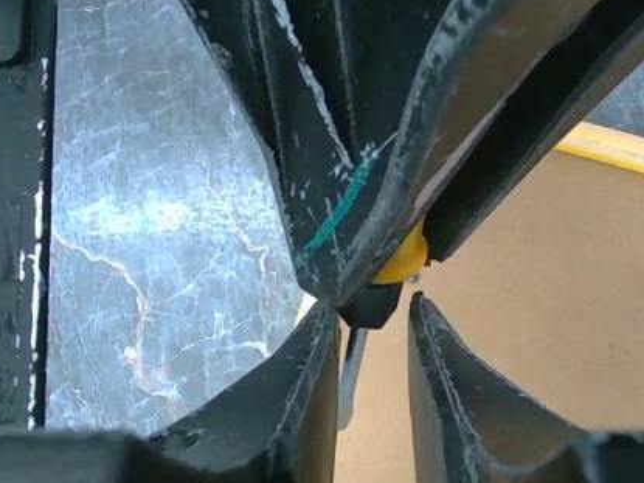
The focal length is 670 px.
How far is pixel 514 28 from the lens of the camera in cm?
6.0

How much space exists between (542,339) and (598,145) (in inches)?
3.91

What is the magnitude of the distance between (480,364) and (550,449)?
36 mm

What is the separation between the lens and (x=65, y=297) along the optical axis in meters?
0.35

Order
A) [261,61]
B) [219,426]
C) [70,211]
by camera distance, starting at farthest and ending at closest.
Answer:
[70,211] → [261,61] → [219,426]

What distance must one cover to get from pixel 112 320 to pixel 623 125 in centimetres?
28.0

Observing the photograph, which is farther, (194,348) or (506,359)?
(194,348)

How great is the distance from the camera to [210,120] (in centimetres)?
36.1

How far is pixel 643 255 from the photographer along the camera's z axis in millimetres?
315

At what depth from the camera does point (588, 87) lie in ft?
0.28

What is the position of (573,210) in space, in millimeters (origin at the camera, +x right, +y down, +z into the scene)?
(125, -15, 323)

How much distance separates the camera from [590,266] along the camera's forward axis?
0.32 meters

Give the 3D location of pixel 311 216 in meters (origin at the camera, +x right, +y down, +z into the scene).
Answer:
(-0.002, -0.004, 0.115)

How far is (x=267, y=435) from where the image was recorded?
7.6cm

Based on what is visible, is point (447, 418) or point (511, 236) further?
point (511, 236)

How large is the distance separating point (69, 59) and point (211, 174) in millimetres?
105

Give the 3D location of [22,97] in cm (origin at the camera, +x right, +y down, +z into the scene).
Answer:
(-15.9, -7.8, 37.3)

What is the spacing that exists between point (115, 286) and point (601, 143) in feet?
0.83

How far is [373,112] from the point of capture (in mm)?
92

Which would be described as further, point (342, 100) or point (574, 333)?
point (574, 333)

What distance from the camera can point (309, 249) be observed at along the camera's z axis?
119 mm

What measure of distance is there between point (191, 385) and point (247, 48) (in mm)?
259

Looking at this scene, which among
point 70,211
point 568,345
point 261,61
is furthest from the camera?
point 70,211
